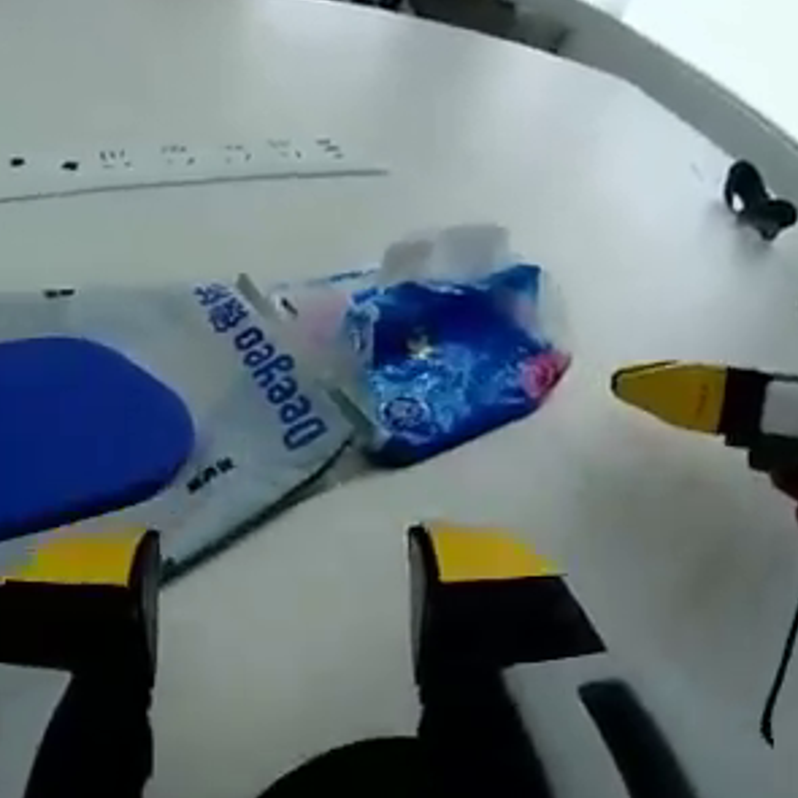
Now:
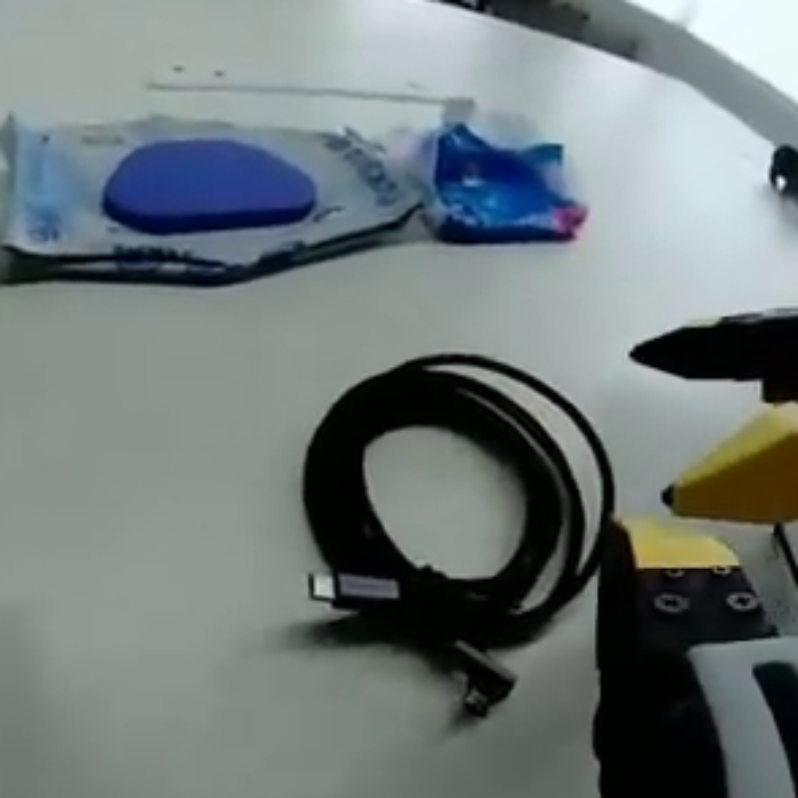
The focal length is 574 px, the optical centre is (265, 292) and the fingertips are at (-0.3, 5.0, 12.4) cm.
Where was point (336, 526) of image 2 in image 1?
out of view
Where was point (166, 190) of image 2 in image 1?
out of view
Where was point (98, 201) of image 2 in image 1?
out of view
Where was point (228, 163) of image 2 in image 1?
[64, 387]
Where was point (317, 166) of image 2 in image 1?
[195, 373]
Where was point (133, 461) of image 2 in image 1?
out of view
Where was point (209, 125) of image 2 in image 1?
[39, 303]
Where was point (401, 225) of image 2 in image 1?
[323, 474]
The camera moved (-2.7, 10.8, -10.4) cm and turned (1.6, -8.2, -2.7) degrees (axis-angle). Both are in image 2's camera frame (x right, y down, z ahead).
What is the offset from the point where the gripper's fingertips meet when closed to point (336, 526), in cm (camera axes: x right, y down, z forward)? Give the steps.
Same point in image 1: out of view, so can't triangulate
Depth ≈ 16.1 cm
Right of the camera ≈ 2.1 cm
Down from the camera ≈ 7.0 cm
From the fingertips = (right, down, depth) - fingertips = (2.1, 7.0, 16.1) - (-0.3, 5.0, 12.4) = (2.4, 2.0, 3.7) cm
Between the fingers? no
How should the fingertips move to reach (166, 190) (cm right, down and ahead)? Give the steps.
Same point in image 1: out of view, so can't triangulate
Depth ≈ 27.6 cm
Right of the camera ≈ -4.9 cm
Down from the camera ≈ -5.0 cm
From the fingertips = (right, down, depth) - fingertips = (-4.9, -5.0, 27.6) - (-0.3, 5.0, 12.4) = (-4.6, -10.0, 15.2) cm
Between the fingers? no
